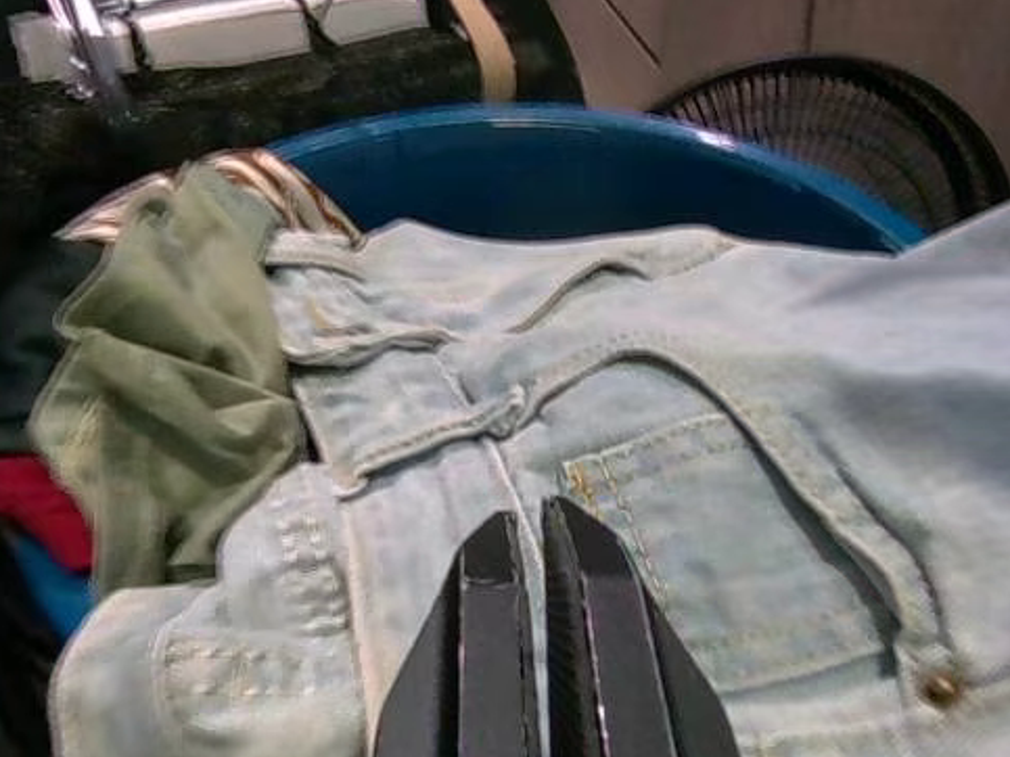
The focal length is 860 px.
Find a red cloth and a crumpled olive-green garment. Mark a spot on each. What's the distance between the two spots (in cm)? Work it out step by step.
Red cloth: at (19, 509), depth ≈ 21.6 cm
Crumpled olive-green garment: at (153, 377), depth ≈ 23.3 cm
Offset in the image plane ≈ 4.5 cm
Depth offset = 23.3 − 21.6 = 1.7 cm
Distance = √(offset in the image plane² + depth offset²) = √(4.5² + 1.7²) = 4.8 cm
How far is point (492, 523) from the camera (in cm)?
10.5
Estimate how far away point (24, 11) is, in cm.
37.8
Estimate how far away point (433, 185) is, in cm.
39.1
